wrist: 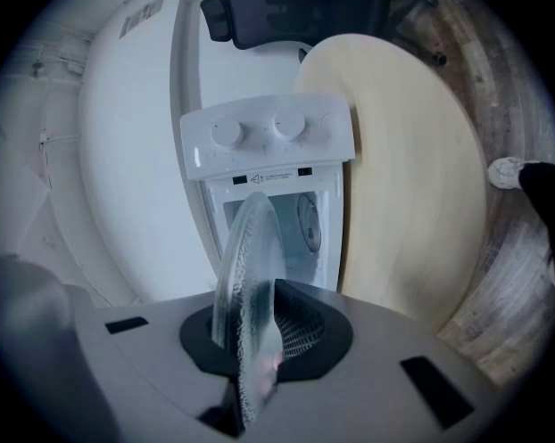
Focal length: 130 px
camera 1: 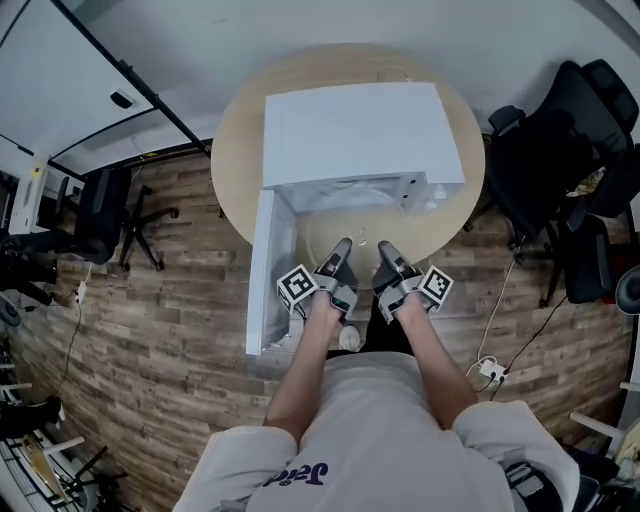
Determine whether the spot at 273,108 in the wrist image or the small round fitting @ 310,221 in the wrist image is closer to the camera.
spot at 273,108 in the wrist image

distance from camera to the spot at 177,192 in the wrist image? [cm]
80.4

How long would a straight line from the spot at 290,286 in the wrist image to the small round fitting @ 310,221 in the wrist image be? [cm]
29.8

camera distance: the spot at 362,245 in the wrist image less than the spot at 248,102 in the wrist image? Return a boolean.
false

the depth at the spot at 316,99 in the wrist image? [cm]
14.0

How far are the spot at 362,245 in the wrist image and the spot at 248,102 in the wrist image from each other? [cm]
28.0

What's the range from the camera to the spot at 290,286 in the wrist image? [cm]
9.7

